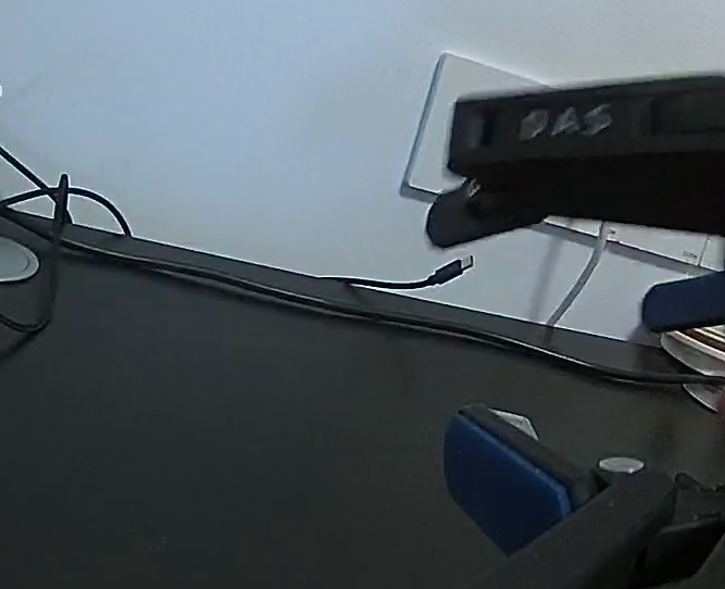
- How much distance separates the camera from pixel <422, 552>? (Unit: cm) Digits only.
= 27.9
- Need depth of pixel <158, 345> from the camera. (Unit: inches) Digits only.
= 14.1
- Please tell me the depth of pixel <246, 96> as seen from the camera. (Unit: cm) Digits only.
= 48.3
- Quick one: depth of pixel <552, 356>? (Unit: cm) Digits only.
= 50.1
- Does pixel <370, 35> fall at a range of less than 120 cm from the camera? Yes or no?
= yes
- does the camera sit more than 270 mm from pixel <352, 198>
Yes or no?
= yes
